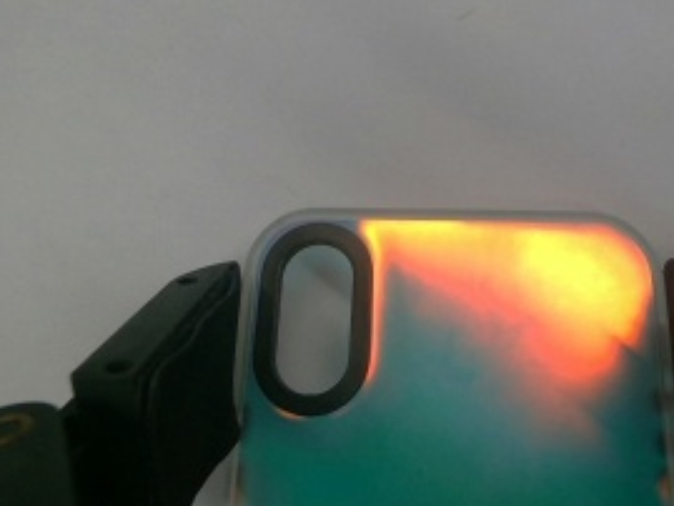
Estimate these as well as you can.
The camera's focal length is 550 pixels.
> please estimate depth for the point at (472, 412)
I'd estimate 0.077 m.
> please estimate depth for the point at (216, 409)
I'd estimate 0.077 m.
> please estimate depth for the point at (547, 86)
I'd estimate 0.112 m.
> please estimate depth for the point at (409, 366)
I'd estimate 0.080 m.
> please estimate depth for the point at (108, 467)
I'd estimate 0.063 m.
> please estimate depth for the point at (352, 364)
I'd estimate 0.081 m.
